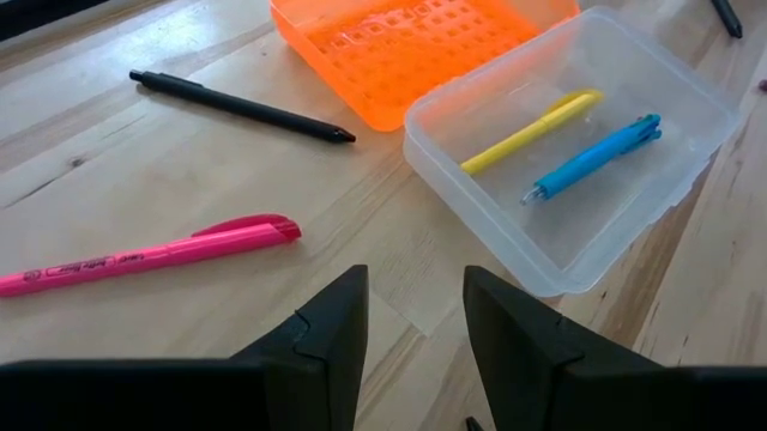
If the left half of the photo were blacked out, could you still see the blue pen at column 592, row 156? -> yes
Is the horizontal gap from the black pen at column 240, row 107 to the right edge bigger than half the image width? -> yes
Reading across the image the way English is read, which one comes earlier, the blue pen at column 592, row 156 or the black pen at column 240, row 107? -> the black pen
